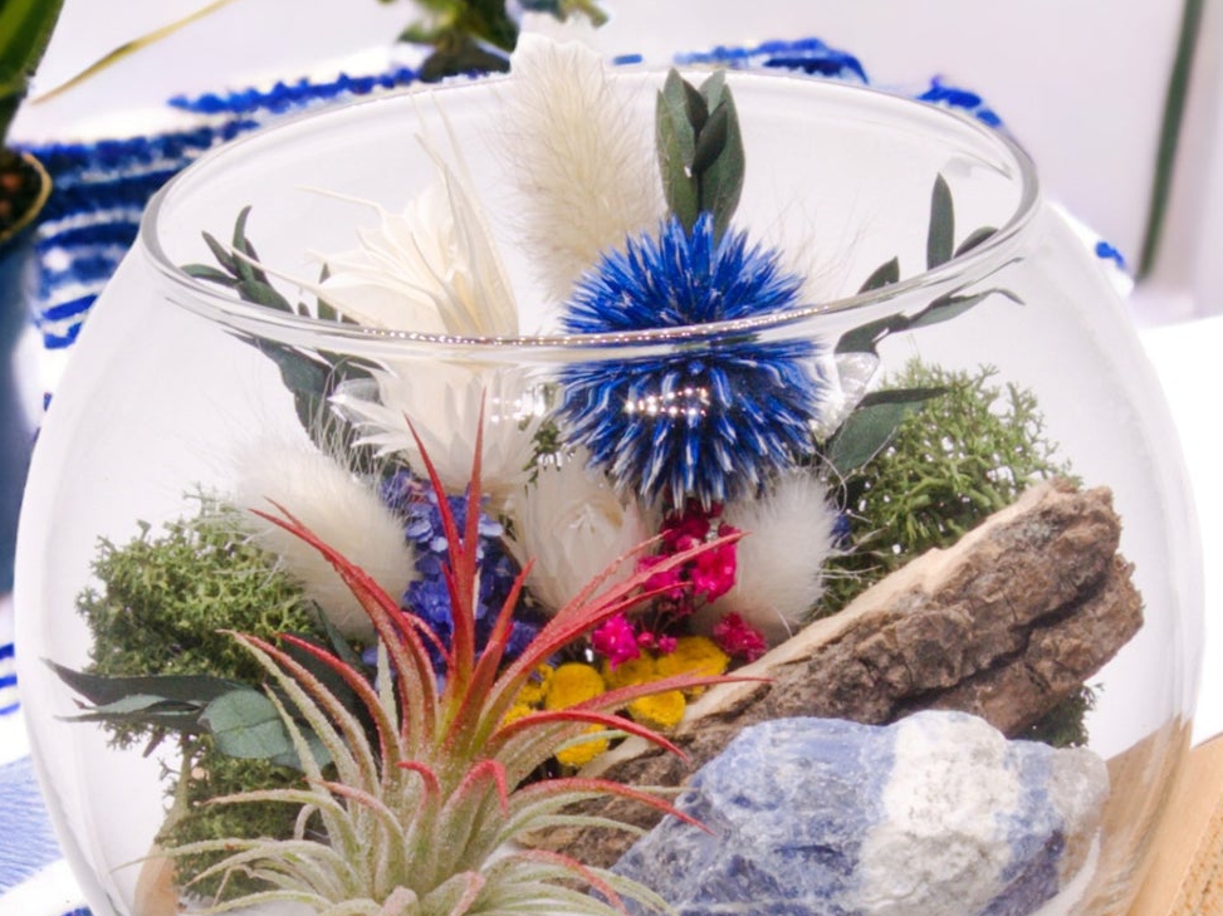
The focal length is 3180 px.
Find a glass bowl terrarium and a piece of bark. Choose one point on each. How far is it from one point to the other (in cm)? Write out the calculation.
Glass bowl terrarium: at (617, 615), depth: about 39.5 cm
Piece of bark: at (923, 643), depth: about 40.2 cm
Difference across the image: about 3.9 cm
Depth difference = 40.2 - 39.5 = 0.7 cm
Distance = sqrt(difference across the image^2 + depth difference^2) = sqrt(3.9^2 + 0.7^2) = 4.0 cm
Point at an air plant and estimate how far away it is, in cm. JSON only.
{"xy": [445, 789], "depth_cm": 39.2}
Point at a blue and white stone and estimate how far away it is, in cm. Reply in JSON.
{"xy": [862, 843], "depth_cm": 39.4}
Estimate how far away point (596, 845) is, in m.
0.401
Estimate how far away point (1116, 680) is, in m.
0.426
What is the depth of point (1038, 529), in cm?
41.3
